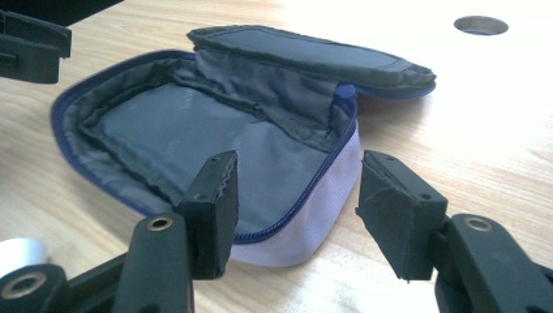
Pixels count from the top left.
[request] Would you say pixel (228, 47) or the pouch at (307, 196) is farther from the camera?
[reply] pixel (228, 47)
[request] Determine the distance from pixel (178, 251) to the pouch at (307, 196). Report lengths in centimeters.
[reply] 7.5
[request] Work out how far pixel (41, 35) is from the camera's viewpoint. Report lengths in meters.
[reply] 0.219
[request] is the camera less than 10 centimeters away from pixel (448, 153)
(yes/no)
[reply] No.
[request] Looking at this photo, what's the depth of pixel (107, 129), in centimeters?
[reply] 22.3
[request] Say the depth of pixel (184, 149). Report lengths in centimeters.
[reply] 20.7
